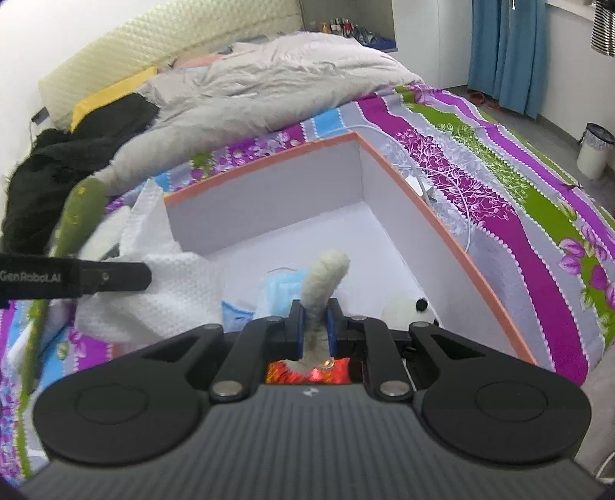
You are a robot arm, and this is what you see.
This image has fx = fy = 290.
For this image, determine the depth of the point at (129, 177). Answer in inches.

Approximately 20.8 in

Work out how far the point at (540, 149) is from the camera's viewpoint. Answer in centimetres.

Approximately 128.6 cm

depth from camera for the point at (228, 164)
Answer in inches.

Approximately 22.6 in

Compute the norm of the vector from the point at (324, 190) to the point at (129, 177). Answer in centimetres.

Approximately 44.8 cm

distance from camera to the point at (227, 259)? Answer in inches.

Approximately 15.8 in

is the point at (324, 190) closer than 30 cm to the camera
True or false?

False

